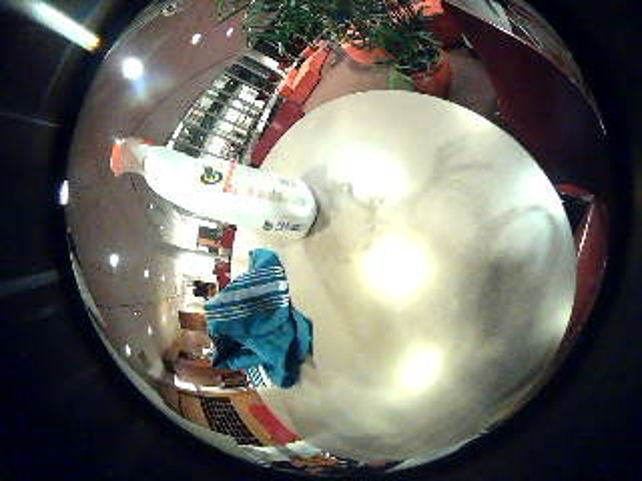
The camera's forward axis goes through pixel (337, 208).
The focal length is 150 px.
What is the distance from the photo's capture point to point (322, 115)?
27.9 cm

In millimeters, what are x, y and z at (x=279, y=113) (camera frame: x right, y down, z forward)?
(-293, -405, 622)

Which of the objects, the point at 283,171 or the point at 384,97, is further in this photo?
the point at 283,171

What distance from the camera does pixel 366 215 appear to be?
0.14 meters

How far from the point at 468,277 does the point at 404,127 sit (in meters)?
0.14

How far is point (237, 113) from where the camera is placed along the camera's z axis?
11.945 feet

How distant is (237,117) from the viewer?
3.69 metres

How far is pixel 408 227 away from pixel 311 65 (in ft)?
12.67

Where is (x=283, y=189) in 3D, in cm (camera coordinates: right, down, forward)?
(-7.2, -1.2, 18.1)

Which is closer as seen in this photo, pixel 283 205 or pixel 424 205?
pixel 424 205

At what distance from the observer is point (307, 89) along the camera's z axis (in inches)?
111.54

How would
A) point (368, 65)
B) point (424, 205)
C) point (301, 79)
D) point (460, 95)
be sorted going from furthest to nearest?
1. point (301, 79)
2. point (368, 65)
3. point (460, 95)
4. point (424, 205)

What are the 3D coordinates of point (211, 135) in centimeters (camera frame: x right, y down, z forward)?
(-378.7, -185.8, 328.4)

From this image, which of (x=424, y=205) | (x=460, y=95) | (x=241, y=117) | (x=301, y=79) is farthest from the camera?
(x=241, y=117)

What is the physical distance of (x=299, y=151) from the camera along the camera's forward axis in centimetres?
30.2

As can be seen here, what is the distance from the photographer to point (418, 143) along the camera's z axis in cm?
12.3

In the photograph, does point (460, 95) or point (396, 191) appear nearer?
point (396, 191)

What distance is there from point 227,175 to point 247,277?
0.16 meters

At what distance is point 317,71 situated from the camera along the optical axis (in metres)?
2.65

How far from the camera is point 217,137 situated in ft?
11.22

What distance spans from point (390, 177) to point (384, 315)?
12.1cm

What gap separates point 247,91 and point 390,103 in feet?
19.31

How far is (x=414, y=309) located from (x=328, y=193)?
156 millimetres
